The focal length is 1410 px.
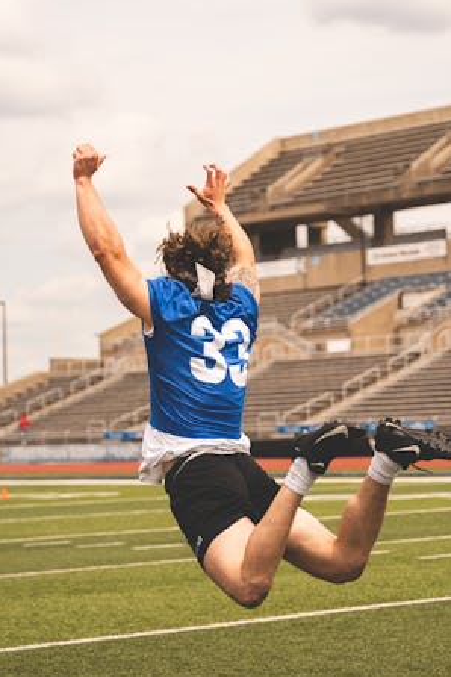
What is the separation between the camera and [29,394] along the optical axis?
55219mm

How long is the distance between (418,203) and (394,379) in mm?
10425

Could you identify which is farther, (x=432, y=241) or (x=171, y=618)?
(x=432, y=241)

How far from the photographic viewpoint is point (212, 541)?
17.1 feet

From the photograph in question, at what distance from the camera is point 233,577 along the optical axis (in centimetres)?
507

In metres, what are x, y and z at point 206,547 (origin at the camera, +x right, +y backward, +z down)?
(-0.07, -5.24, 0.77)

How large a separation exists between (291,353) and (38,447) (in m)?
9.90

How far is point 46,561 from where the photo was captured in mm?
13293

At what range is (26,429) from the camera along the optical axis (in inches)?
1951

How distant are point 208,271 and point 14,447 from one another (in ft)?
135

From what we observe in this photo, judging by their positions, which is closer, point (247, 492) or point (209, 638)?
point (247, 492)

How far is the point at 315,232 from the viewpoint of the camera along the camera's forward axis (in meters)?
57.2

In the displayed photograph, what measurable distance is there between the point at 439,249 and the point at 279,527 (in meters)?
45.9

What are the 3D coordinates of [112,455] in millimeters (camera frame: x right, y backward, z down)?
(-3290, -41624, 3399)

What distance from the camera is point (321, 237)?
187 ft

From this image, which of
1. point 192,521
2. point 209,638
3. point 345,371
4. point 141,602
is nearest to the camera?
point 192,521

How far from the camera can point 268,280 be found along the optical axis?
55.8m

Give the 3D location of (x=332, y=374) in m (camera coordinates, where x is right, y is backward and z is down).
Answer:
(3.43, -45.33, 1.17)

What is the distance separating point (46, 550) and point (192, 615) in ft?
18.5

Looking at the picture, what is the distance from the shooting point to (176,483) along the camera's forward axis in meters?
5.31

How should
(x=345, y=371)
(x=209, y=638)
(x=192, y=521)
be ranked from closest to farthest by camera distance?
(x=192, y=521), (x=209, y=638), (x=345, y=371)

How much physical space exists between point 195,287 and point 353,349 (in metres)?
42.3
